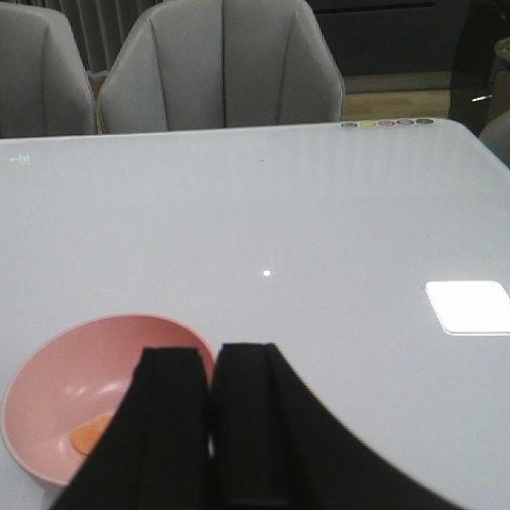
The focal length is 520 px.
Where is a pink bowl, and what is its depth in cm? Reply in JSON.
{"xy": [74, 398], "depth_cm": 36.6}
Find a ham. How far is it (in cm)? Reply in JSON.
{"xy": [86, 436], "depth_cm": 34.5}
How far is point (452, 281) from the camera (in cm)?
47.6
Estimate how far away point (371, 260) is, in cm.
51.2
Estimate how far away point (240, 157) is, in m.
0.745
